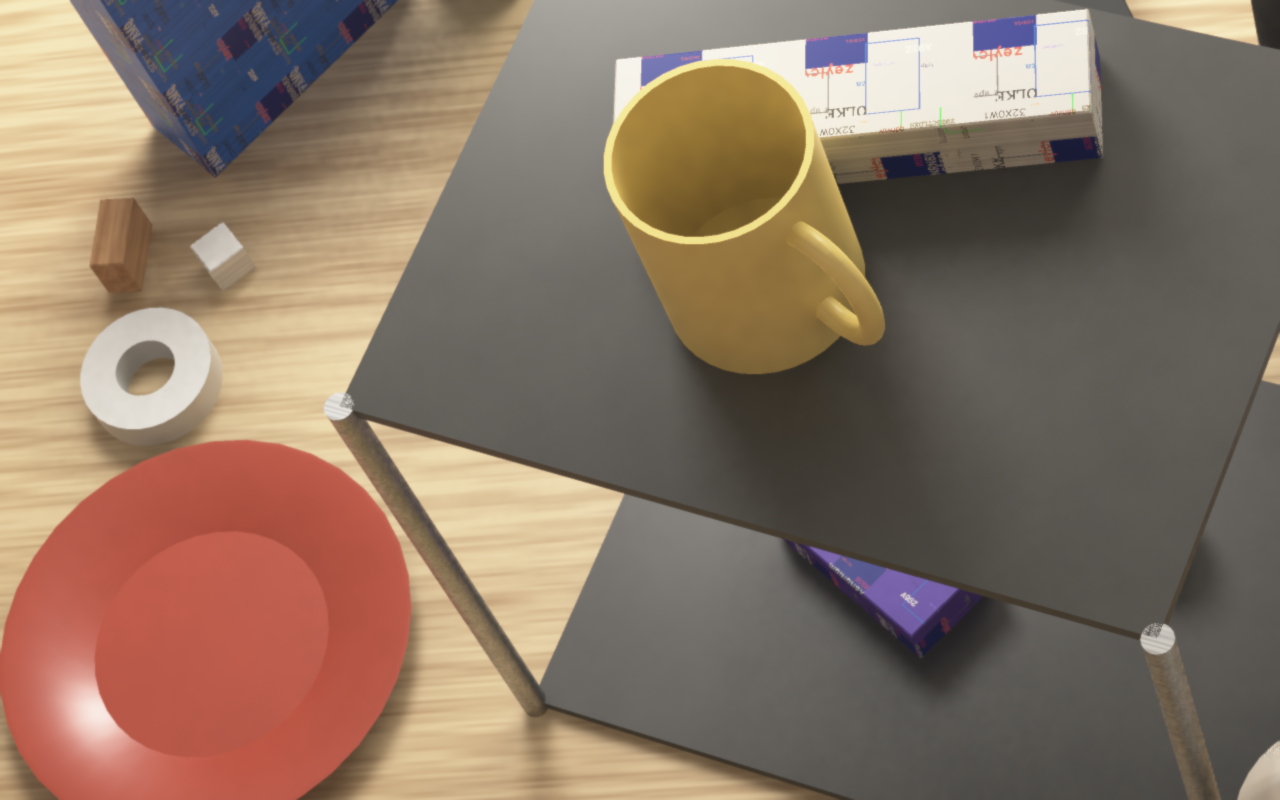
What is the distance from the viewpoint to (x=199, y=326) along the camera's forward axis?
1937 mm

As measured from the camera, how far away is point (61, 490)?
1.934m

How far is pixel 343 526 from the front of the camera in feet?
6.135

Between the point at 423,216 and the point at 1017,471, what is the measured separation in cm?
57.5

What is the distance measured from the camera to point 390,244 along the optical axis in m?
1.956

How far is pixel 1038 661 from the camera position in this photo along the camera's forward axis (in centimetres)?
175.4

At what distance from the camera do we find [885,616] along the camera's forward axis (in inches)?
69.22

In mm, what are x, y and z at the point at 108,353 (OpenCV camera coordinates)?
(-272, -24, 1943)

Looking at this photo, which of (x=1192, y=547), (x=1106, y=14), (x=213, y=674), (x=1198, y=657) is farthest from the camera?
(x=213, y=674)

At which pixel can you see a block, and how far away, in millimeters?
(121, 245), 1959 millimeters

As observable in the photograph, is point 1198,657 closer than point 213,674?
Yes

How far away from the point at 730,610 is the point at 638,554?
5.7 centimetres

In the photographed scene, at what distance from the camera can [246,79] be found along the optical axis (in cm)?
197.2

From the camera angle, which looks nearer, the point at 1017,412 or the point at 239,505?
the point at 1017,412

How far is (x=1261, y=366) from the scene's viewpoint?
145.6 cm

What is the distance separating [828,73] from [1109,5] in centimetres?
37.2

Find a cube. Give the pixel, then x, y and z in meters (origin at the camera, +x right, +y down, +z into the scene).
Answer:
[223,256], at (-0.214, -0.074, 1.951)

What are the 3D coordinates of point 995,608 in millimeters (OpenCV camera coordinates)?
(166, 97, 1771)

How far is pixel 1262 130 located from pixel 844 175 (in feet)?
0.549
